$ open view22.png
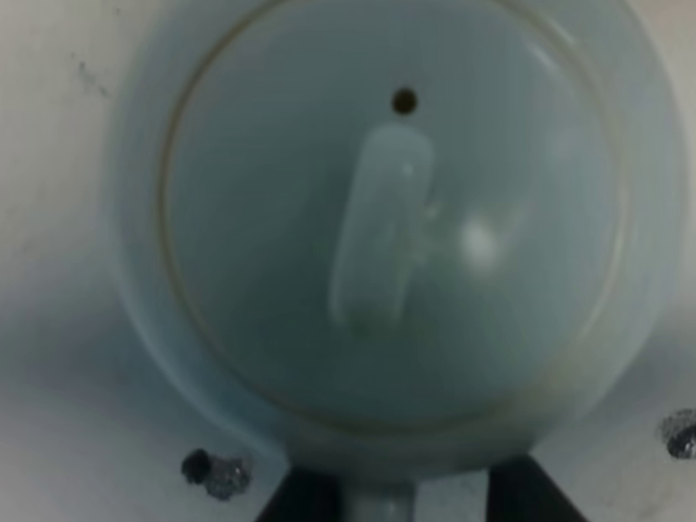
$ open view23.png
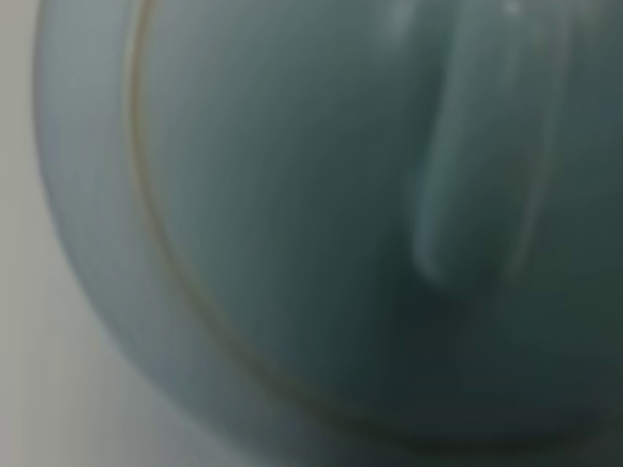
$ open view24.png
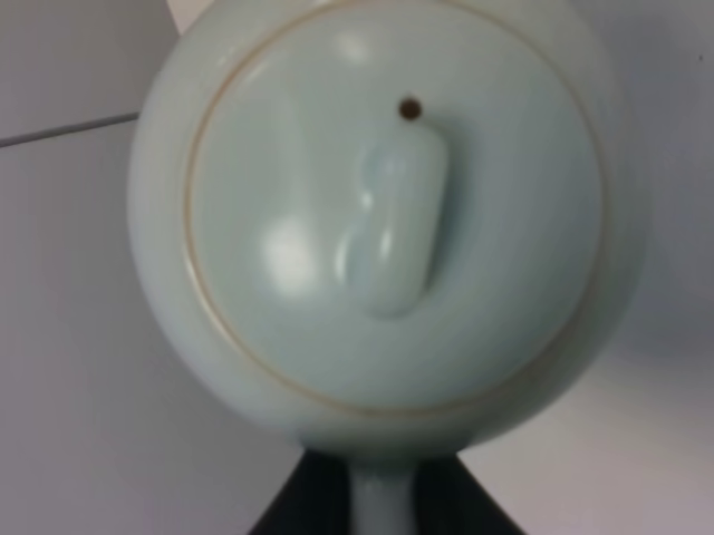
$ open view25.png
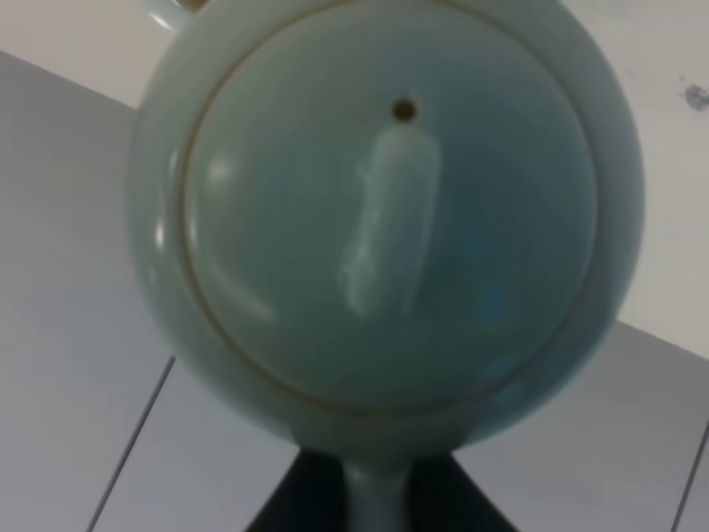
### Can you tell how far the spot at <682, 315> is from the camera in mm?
378

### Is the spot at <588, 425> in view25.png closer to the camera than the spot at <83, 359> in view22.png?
no

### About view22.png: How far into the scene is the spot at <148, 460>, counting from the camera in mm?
172

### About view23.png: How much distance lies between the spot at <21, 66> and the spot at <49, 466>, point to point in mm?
98

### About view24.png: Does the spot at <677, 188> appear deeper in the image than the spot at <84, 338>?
no

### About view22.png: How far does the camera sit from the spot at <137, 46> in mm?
158

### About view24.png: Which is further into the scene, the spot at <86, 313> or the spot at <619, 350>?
spot at <86, 313>

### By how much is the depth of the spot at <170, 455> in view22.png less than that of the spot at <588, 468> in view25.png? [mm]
264

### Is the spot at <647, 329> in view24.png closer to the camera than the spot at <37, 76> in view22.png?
no

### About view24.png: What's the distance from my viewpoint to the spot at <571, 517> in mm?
231

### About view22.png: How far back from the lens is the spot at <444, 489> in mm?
169

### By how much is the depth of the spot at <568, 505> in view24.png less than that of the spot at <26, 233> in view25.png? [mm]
251

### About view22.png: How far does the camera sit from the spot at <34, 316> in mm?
169

